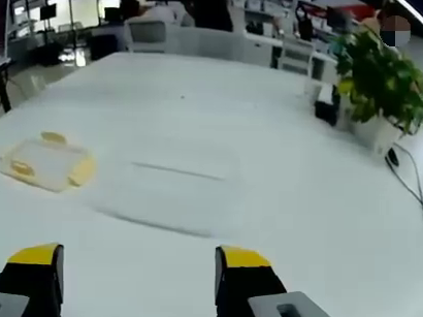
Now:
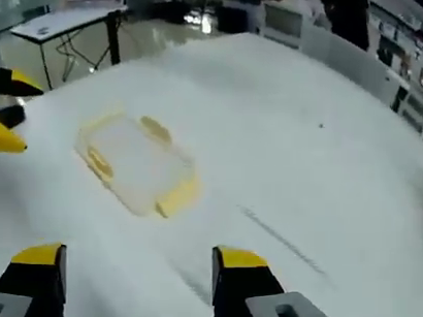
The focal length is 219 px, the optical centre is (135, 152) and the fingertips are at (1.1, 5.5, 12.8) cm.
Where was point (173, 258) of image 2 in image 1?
[94, 205]
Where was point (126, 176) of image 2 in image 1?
[43, 173]
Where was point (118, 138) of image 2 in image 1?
[29, 154]
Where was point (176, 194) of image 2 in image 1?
[81, 168]
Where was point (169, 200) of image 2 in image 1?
[77, 173]
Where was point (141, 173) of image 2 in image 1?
[53, 168]
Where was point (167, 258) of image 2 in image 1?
[89, 207]
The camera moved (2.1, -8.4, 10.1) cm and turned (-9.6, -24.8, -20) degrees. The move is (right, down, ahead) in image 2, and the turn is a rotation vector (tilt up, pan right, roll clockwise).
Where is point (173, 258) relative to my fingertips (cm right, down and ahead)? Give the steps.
In image 1: (94, 205)
Lens distortion: too large to triangulate
Estimated depth ~ 20.0 cm
Right of the camera ~ 3.8 cm
Down from the camera ~ 10.7 cm
From the fingertips = (right, down, depth) - fingertips = (3.8, 10.7, 20.0) - (1.1, 5.5, 12.8) = (2.7, 5.2, 7.2) cm
Between the fingers? no
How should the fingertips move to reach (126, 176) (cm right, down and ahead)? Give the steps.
In image 1: (43, 173)
Lens distortion: small
With the camera's turn undone = (43, 173) rotated by (9.6, 24.8, 20) degrees = (146, 122)
Disparity in y = 122 - 176 = -54 px
Pixels from centre = 122 - 152 = -30 px
Depth = (focal length * move down - pixels from centre * move ahead) / disparity = (219 * (-8.4) - (-30) * 10.1) / (-54) = (-1839.6 - (-303)) / (-54) = -1536.6 / (-54) = 28.5 cm
Right of the camera = (x - centre x) * depth / focal length = (126 - 135) * 28.5 / 219 = -1.2 cm
Down from the camera = (y - centre y) * depth / focal length = (176 - 152) * 28.5 / 219 = 3.1 cm
From the fingertips = (right, down, depth) - fingertips = (-1.2, 3.1, 28.5) - (1.1, 5.5, 12.8) = (-2.3, -2.4, 15.7) cm
Between the fingers? no
